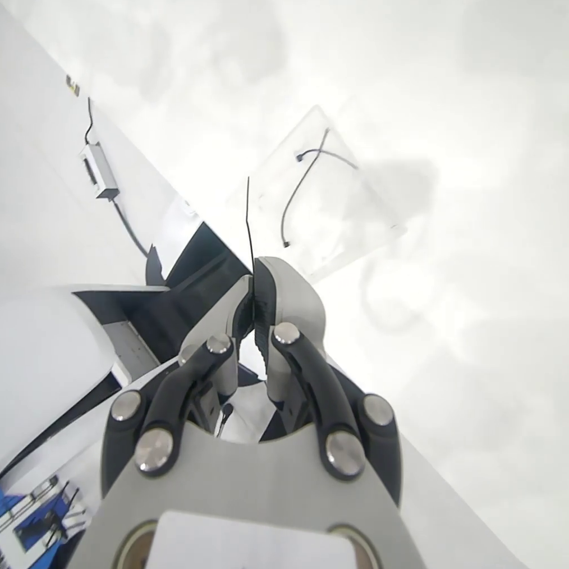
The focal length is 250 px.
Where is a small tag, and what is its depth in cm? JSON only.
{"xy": [196, 550], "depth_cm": 4.6}
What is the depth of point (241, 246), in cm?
25.6
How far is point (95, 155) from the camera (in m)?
1.31
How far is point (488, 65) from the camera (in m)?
0.14
